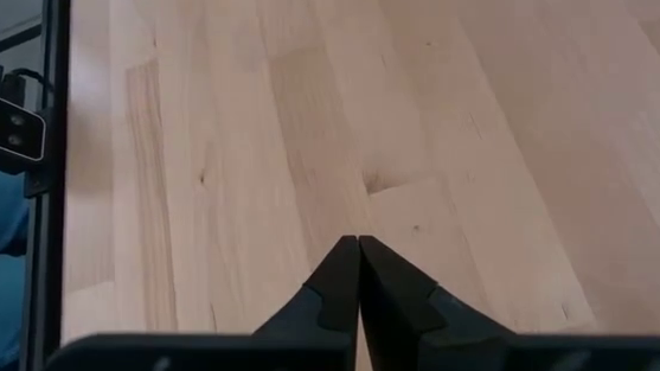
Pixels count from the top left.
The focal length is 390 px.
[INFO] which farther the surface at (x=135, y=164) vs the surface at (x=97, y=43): The surface at (x=97, y=43)
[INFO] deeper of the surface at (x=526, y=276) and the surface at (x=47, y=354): The surface at (x=47, y=354)
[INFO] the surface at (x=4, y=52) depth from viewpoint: 69.5 inches
